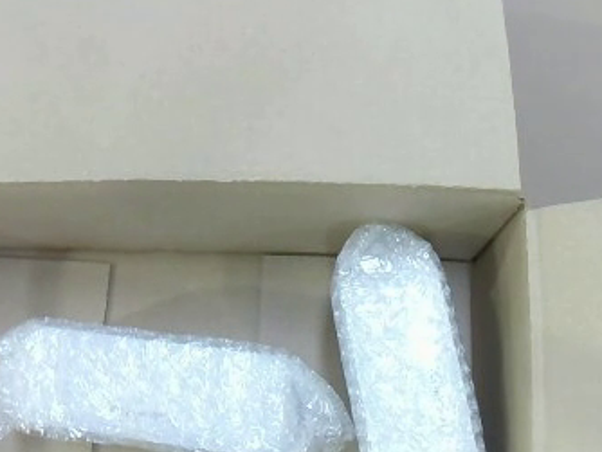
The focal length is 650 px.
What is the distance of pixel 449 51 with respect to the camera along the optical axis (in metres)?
0.301

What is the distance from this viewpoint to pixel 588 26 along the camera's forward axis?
436 millimetres

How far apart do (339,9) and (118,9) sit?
0.361 ft

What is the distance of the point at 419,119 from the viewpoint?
29.1cm

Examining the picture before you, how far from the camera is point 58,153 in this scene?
0.290 metres

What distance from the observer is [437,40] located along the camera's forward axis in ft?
0.992

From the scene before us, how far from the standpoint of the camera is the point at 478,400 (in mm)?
342

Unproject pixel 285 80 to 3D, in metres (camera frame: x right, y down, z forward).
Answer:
(-0.007, -0.068, 0.297)

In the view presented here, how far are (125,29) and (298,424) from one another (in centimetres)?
20.7

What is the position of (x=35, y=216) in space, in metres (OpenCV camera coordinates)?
(-0.141, -0.007, 0.328)

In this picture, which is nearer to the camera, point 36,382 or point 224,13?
point 36,382

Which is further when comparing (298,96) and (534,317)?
(298,96)

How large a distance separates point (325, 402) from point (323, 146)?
4.53 inches

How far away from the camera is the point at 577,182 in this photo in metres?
0.398

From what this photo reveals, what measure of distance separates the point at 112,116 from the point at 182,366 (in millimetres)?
120

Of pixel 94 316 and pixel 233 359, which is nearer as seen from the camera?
pixel 233 359

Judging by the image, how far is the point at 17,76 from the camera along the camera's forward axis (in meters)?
0.302
